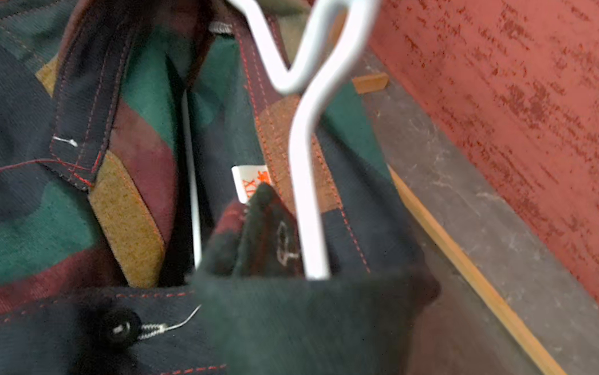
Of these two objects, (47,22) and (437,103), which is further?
(437,103)

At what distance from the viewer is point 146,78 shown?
0.184m

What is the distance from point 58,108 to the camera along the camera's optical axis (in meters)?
0.168

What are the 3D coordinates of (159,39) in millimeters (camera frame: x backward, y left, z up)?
(-185, 63, 63)

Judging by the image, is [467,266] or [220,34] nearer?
[220,34]

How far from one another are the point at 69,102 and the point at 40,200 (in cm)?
3.9

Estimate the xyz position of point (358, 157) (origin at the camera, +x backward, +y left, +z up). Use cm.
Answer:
(-14.8, -2.3, 1.1)

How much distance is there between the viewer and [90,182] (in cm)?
16.5

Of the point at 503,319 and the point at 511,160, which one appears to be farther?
the point at 511,160

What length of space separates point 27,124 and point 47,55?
0.033 m

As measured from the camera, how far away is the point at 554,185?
0.479 metres

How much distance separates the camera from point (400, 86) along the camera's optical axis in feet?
2.146

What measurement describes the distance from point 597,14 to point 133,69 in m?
0.478

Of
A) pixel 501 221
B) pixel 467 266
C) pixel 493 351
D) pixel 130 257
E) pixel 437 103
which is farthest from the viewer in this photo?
pixel 437 103

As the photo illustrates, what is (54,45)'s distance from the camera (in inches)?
7.46

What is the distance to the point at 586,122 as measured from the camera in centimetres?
43.2

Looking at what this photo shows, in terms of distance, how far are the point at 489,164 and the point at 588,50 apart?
189 millimetres

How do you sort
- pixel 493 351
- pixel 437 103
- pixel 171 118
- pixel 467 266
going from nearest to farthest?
pixel 171 118 < pixel 493 351 < pixel 467 266 < pixel 437 103

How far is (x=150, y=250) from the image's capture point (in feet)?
0.541

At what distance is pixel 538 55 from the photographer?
0.466 meters

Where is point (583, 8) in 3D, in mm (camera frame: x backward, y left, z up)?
(-412, -324, 189)

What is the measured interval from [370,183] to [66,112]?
0.127 m

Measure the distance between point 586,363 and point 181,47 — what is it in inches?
19.30
